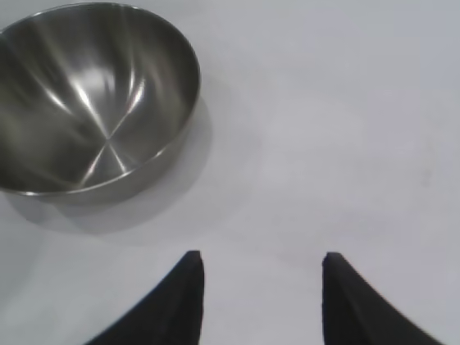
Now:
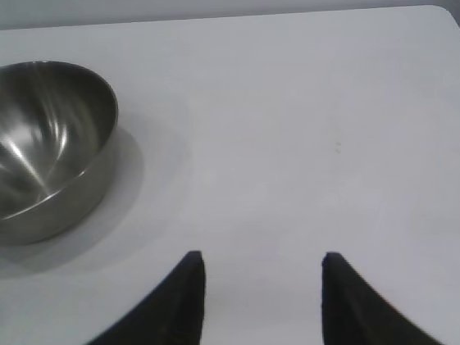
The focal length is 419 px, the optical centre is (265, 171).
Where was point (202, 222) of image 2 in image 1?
[259, 223]
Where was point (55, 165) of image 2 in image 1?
[124, 119]
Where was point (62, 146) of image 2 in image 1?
[136, 100]
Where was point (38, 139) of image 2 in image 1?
[111, 87]
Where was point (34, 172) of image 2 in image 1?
[99, 122]
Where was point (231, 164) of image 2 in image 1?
[302, 163]
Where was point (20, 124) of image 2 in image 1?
[93, 66]
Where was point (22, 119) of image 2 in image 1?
[97, 61]
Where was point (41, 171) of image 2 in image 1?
[108, 123]
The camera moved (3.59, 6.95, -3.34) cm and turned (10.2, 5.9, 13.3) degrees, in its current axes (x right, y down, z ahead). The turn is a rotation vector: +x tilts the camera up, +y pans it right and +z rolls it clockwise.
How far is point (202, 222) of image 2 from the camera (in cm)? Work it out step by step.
Same point in image 1: (259, 223)
Lens distortion: small
With the camera's turn undone = (259, 223) rotated by (-10.2, -5.9, -13.3) degrees = (236, 306)
Parallax in y = 306 - 222 = 84 px
Pixels from centre = 306 - 171 = 135 px
Depth = (focal length · move down - pixels from centre · move ahead) / parallax = (419 · 6.95 - 135 · (-3.34)) / 84 = (2912.05 - (-450.9)) / 84 = 3362.95 / 84 = 40.0 cm
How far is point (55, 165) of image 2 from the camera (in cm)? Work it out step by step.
Same point in image 1: (124, 119)
Lens distortion: small
With the camera's turn undone = (124, 119) rotated by (-10.2, -5.9, -13.3) degrees = (74, 233)
Parallax in y = 233 - 165 = 68 px
Pixels from centre = 233 - 171 = 62 px
Depth = (focal length · move down - pixels from centre · move ahead) / parallax = (419 · 6.95 - 62 · (-3.34)) / 68 = (2912.05 - (-207.08)) / 68 = 3119.13 / 68 = 45.9 cm
